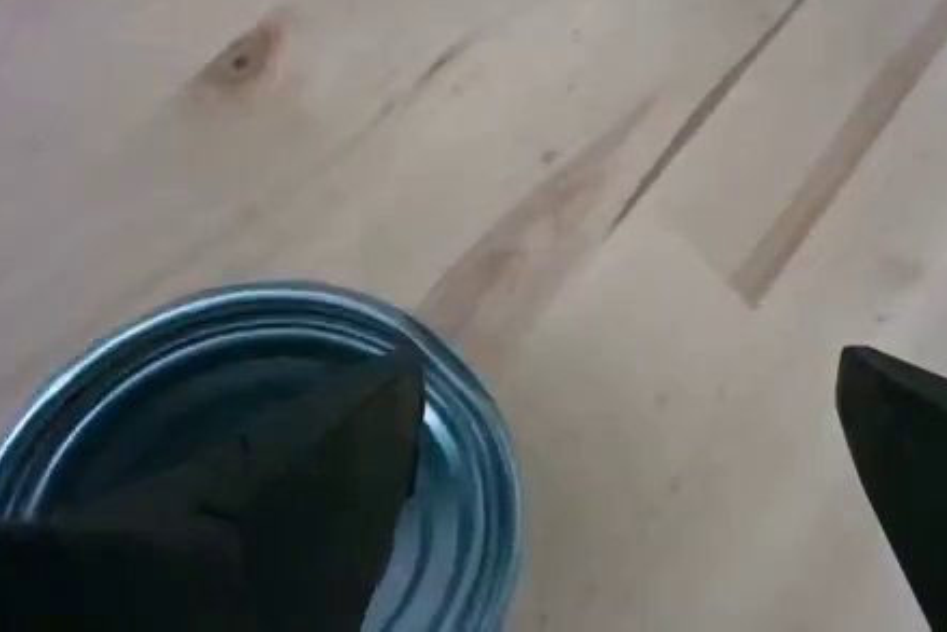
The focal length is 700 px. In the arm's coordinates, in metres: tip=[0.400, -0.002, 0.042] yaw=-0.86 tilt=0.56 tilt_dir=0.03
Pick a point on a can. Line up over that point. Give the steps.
Can: pixel (158, 387)
Spot straight below the gripper: (530, 351)
Gap right in the picture ≈ -0.071 m
Gap up in the picture ≈ -0.003 m
Picture right, in the arm's axes = (cos(yaw), sin(yaw)) = (cos(-0.86), sin(-0.86)) = (0.652, -0.758)
Picture up, in the arm's axes = (-sin(yaw), cos(yaw)) = (0.758, 0.652)
Move = gap right × picture right + gap up × picture up = -0.071 × (0.652, -0.758) + (-0.003) × (0.758, 0.652) = (-0.049, 0.052) m
Goal = tip + move = (0.400, -0.002) + (-0.049, 0.052) = (0.351, 0.050) m
Distance to move = √((-0.049)² + 0.052²) = 0.071 m
Lined up to begin with (within 0.02 m)? 0.071 ≥ 0.02, so no
